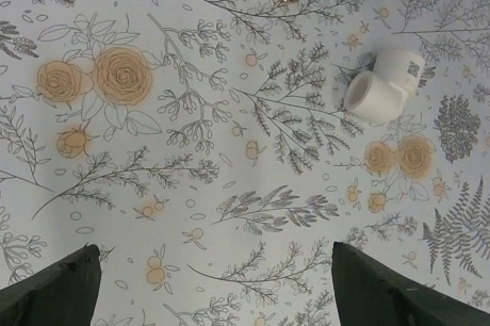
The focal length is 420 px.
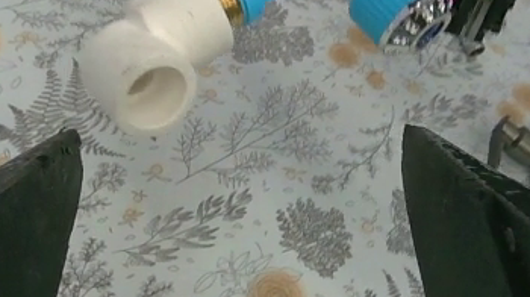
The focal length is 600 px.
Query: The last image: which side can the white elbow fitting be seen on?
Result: Left
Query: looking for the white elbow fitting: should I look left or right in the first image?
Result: Right
